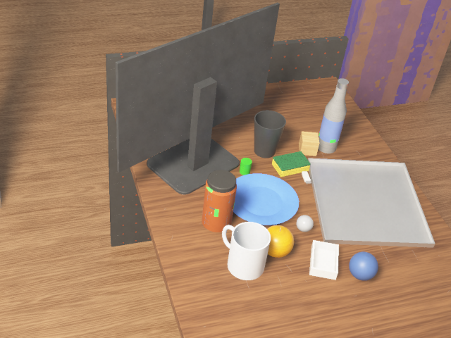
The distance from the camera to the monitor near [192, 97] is 1.6 m.
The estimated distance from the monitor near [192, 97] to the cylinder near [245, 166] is 0.3 m.
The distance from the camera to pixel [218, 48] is 1.6 m.
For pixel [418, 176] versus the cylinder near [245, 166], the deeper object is pixel [418, 176].
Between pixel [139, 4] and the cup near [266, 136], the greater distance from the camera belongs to pixel [139, 4].
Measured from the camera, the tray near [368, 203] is 1.8 m away.
